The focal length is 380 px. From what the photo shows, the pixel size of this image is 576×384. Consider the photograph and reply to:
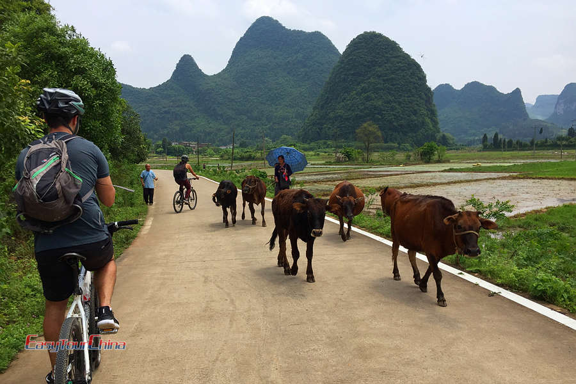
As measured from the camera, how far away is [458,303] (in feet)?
15.4

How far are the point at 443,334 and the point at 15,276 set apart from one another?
19.8ft

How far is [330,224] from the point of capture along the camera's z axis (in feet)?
33.9

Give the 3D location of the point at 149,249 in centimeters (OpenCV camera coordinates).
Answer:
(-294, 121, 798)

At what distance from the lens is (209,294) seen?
519 cm

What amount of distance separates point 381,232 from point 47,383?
24.3 feet

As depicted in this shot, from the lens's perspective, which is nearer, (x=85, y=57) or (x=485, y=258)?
(x=485, y=258)

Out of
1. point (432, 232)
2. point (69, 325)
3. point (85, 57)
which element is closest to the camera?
point (69, 325)

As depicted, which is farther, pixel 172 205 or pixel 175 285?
pixel 172 205

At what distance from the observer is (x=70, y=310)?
2.55m

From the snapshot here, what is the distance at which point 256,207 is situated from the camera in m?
13.9

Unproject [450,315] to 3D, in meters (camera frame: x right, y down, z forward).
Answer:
(1.89, 1.43, 4.36)

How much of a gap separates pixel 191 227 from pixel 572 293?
843 centimetres

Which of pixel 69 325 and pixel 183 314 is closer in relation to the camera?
pixel 69 325

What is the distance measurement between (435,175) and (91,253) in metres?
33.5

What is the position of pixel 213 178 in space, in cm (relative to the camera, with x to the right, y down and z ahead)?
(-591, -104, 2981)

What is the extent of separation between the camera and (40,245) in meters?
2.43

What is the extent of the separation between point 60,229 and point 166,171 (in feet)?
158

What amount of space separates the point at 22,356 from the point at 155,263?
3.21 metres

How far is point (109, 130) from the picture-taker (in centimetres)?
1648

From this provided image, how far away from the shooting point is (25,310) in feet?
15.4

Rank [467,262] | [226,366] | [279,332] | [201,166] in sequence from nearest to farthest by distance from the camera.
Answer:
[226,366] → [279,332] → [467,262] → [201,166]

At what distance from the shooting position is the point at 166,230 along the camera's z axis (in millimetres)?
10062
